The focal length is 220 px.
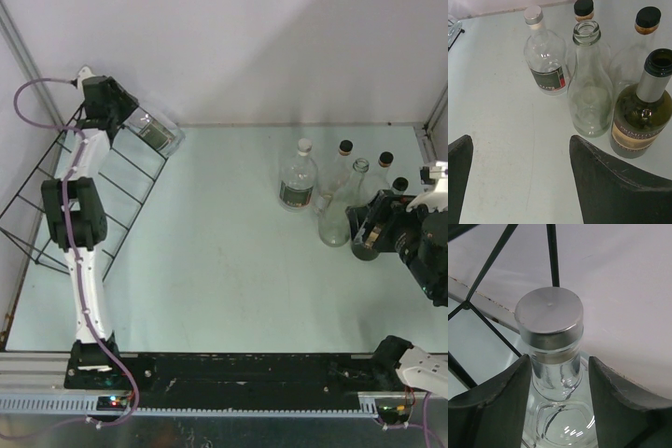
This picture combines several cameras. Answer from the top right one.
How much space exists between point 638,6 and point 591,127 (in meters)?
0.399

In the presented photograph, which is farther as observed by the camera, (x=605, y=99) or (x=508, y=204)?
(x=508, y=204)

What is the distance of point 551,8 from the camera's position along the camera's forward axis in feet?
2.301

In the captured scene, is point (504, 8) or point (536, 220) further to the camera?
point (504, 8)

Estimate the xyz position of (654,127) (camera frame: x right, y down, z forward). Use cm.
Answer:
(12.6, 2.1, 32.2)

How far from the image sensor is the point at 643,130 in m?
0.328

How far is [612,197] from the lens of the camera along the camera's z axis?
3.24 inches

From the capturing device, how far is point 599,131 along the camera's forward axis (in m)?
0.479

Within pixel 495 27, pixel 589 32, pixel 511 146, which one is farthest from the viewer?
pixel 495 27

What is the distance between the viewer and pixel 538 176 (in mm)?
492

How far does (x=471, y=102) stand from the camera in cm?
60.0

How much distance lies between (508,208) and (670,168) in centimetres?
34.2

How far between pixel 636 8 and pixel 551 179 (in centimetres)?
51.5

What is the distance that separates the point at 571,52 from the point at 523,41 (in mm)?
166

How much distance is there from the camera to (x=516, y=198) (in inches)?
18.77

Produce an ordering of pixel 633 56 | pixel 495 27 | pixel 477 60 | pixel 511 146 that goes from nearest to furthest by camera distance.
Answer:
pixel 633 56 → pixel 511 146 → pixel 477 60 → pixel 495 27

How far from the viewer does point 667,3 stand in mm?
635

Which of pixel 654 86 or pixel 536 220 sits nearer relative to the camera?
pixel 654 86

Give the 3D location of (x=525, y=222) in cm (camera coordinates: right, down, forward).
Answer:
(-7.3, 23.5, 45.4)

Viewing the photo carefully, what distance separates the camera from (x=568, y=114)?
21.41 inches

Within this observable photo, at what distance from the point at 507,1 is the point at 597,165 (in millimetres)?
767

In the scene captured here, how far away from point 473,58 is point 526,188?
440 mm

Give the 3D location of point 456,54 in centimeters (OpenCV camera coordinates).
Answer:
(-34.8, -19.6, 68.8)
